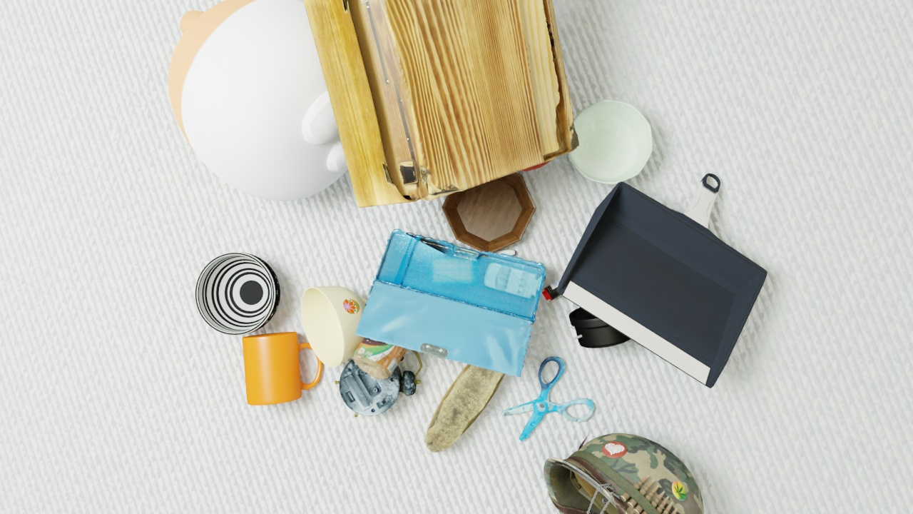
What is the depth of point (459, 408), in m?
0.921
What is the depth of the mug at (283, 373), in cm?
96.1
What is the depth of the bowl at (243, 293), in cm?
96.7
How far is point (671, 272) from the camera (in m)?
0.841
